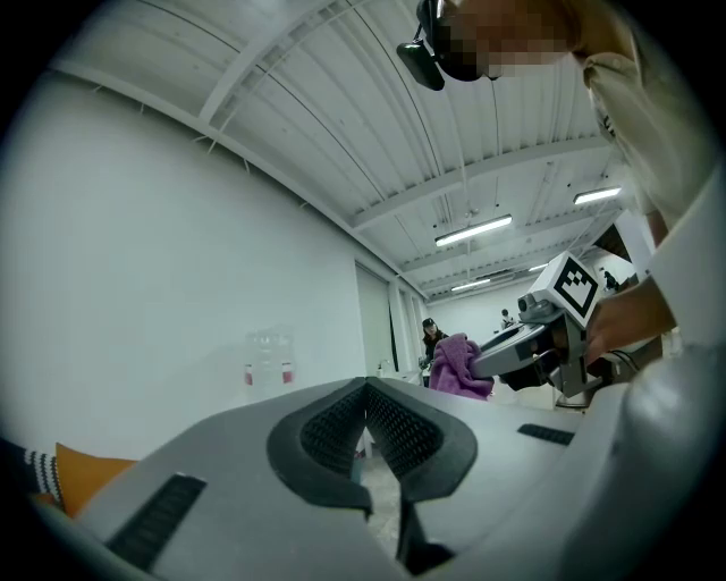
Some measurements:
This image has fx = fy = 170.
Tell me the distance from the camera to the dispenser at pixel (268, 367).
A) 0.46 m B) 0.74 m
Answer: B) 0.74 m
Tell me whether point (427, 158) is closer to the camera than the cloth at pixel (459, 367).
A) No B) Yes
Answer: A) No
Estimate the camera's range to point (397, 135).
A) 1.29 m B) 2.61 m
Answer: A) 1.29 m
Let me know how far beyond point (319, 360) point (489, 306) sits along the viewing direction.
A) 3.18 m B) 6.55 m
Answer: A) 3.18 m
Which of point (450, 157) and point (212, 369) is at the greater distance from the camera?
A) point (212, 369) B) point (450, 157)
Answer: B) point (450, 157)
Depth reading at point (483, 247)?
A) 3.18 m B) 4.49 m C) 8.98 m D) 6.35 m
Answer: A) 3.18 m
